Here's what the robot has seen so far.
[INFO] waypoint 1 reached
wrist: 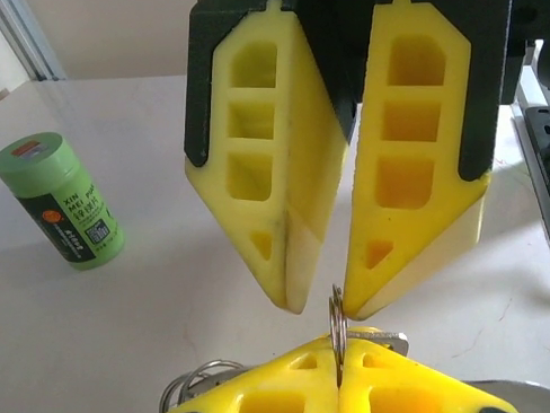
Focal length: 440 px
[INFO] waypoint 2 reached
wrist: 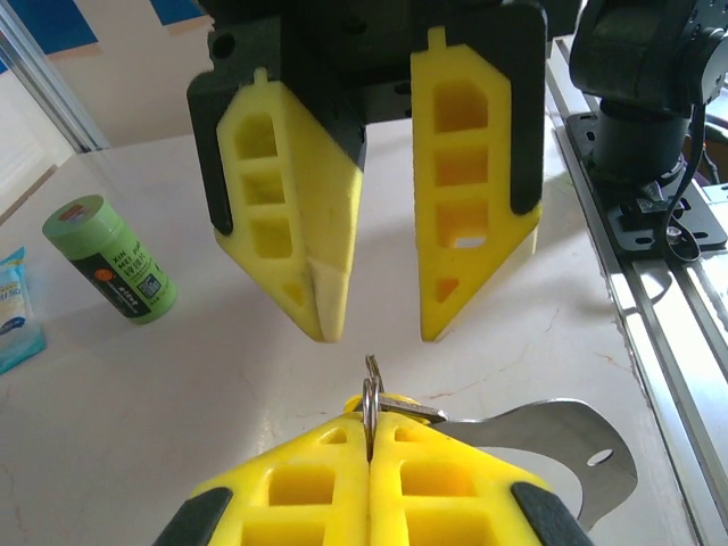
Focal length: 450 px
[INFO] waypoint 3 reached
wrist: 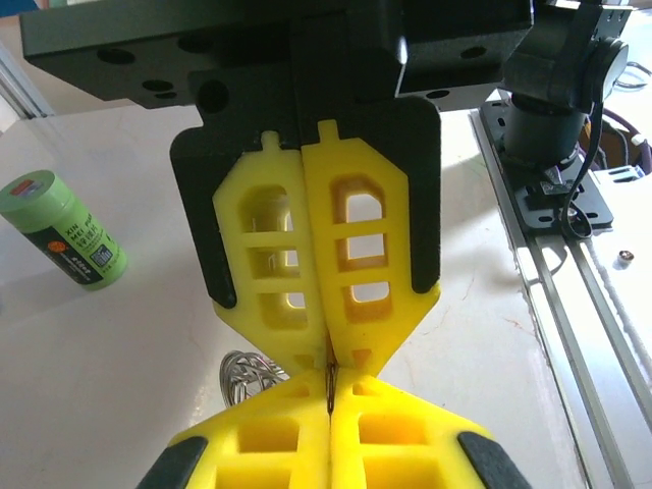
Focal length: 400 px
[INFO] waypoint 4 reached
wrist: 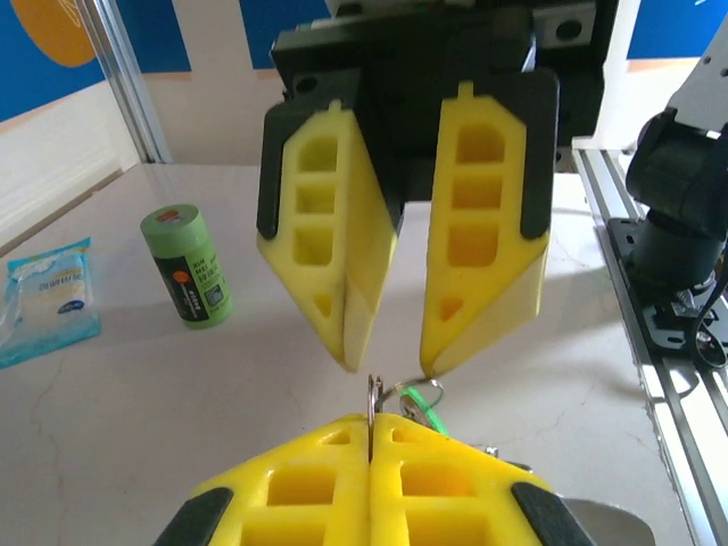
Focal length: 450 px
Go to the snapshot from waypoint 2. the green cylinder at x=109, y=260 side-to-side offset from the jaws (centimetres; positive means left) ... 20.1
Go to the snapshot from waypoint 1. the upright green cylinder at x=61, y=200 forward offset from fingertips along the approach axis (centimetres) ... 22.3
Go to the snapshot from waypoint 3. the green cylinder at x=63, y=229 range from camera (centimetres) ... 32.5
